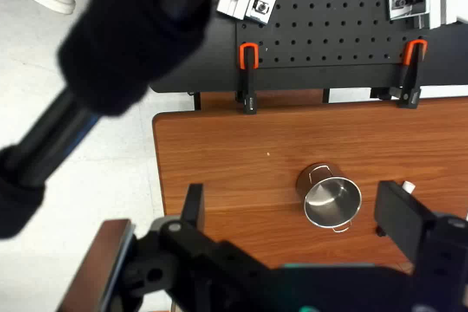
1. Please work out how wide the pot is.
Best guess: 11.7 cm.
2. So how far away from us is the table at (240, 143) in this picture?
I'd estimate 54.6 cm.
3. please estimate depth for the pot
Roughly 59.1 cm.
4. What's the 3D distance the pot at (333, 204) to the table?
That's roughly 21.0 cm.
